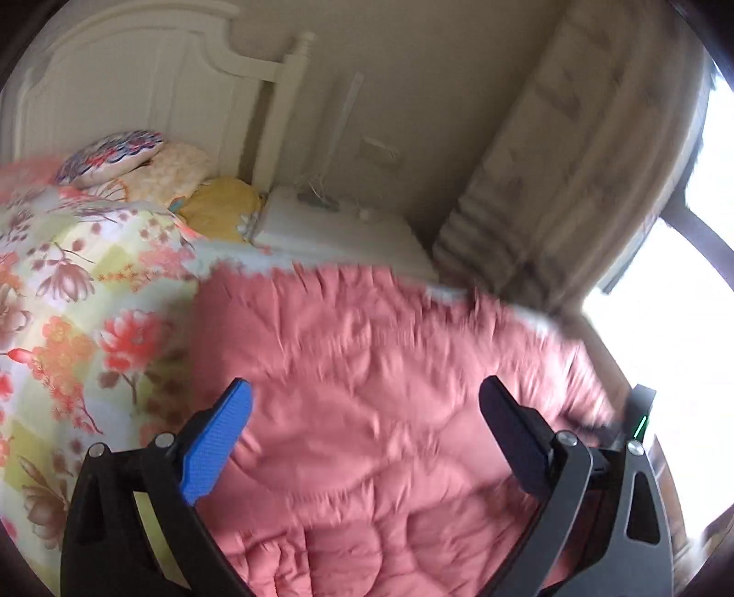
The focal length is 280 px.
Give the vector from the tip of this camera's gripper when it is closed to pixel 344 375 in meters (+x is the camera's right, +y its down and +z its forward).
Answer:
(-0.017, 0.018, 0.078)

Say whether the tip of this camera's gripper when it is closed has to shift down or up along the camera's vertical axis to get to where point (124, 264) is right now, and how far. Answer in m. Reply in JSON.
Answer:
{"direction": "up", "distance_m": 0.080}

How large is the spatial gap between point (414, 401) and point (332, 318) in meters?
0.099

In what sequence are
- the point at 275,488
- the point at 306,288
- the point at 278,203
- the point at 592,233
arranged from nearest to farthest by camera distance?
the point at 275,488 → the point at 306,288 → the point at 592,233 → the point at 278,203

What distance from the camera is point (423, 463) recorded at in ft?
0.600

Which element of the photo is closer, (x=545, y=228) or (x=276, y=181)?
(x=545, y=228)

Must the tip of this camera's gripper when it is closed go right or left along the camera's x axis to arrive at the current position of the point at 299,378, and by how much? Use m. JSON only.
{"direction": "left", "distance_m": 0.047}

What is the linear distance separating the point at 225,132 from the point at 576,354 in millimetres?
1197

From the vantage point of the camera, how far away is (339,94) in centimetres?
80.9

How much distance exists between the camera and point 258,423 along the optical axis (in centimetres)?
15.8

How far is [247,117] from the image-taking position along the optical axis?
79.0cm

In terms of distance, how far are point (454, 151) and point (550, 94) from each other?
0.477m

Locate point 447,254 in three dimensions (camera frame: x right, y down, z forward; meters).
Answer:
(0.286, -0.178, 0.975)

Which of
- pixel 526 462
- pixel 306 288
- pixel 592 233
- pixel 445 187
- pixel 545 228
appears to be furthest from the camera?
pixel 445 187

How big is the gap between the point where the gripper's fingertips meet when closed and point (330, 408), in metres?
0.070

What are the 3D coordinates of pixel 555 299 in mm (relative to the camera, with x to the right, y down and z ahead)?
(478, -12, 610)

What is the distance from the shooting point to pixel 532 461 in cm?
6.6

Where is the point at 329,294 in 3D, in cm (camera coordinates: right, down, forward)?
(-3.6, -1.0, 27.1)

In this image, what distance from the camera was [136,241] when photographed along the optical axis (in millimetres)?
258

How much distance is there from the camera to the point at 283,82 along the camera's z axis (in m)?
0.722

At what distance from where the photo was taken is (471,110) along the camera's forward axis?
34.87 inches

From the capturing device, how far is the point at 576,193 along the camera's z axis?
58.9cm

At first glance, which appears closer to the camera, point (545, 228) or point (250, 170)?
point (545, 228)

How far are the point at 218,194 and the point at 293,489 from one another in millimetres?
919

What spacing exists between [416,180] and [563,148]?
598 millimetres

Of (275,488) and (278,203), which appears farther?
(278,203)

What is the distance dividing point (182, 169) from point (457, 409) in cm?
95.3
